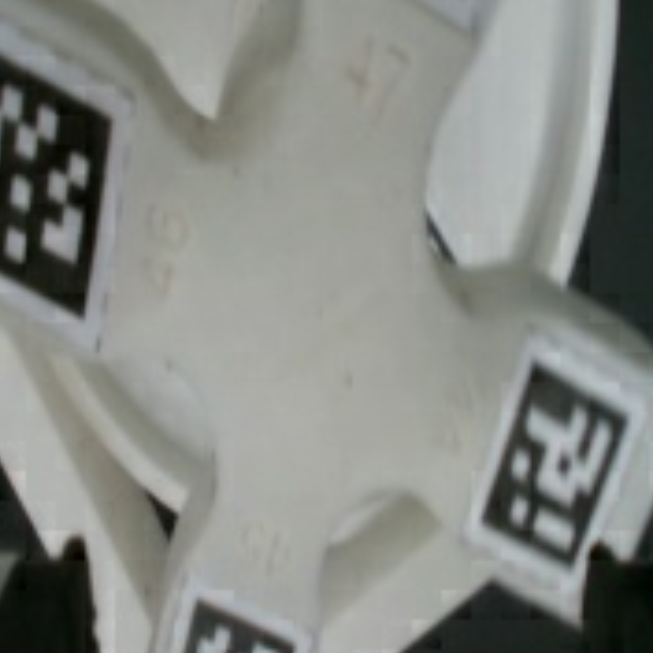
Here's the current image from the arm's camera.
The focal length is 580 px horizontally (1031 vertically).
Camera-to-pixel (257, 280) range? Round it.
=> 4 in.
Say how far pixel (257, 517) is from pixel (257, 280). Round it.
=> 1 in.
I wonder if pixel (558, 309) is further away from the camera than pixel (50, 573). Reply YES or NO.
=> YES.
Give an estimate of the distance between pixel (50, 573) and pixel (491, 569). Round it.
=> 3 in.
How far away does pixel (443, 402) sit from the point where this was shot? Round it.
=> 4 in.
